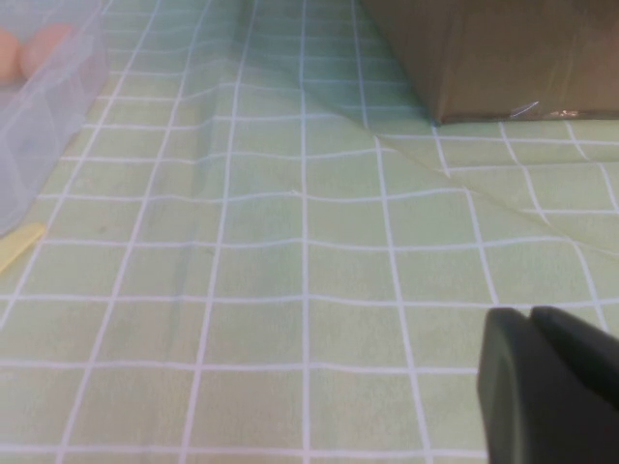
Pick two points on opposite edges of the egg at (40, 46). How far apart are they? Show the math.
Actual span ≈ 4.1 cm
Edges: (21, 68), (62, 23)
Span in pixels = √((62 − 21)² + (68 − 23)²) = 61 px
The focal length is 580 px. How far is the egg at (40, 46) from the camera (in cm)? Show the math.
Depth = focal length × actual span ÷ span in pixels = 580 × 4.1 ÷ 61 = 39.0 cm
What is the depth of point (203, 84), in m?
0.43
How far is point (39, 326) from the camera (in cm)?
27.0
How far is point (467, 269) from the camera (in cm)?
29.7
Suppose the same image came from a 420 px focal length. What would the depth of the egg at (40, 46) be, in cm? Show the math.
Depth = focal length × actual span ÷ span in pixels = 420 × 4.1 ÷ 61 = 28.2 cm
